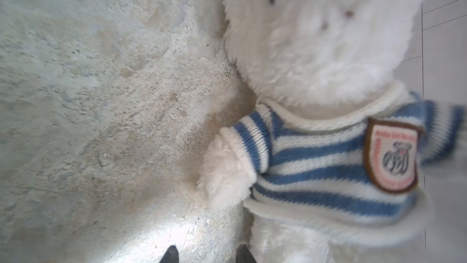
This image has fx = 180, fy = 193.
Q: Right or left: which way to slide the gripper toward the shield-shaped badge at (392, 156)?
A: right
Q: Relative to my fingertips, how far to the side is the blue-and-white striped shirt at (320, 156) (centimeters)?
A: right by 7.0 cm
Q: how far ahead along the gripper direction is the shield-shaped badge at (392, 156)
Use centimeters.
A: 2.3 cm
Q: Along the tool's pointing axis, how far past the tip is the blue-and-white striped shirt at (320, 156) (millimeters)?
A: 35 mm
